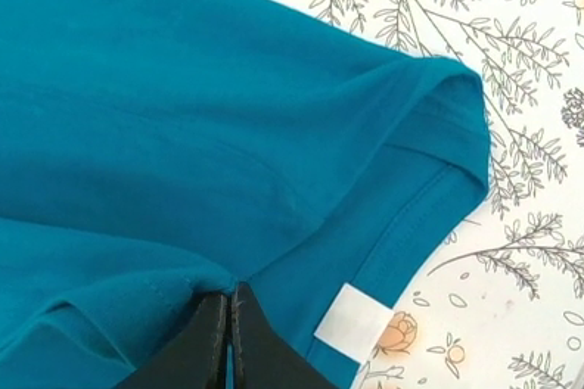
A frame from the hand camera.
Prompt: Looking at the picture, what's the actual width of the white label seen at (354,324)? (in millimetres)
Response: 23 millimetres

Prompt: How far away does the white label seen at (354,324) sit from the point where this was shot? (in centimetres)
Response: 23.6 centimetres

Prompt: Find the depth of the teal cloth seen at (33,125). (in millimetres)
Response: 220 millimetres

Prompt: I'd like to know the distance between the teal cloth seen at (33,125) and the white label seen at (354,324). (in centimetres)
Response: 14.9 centimetres

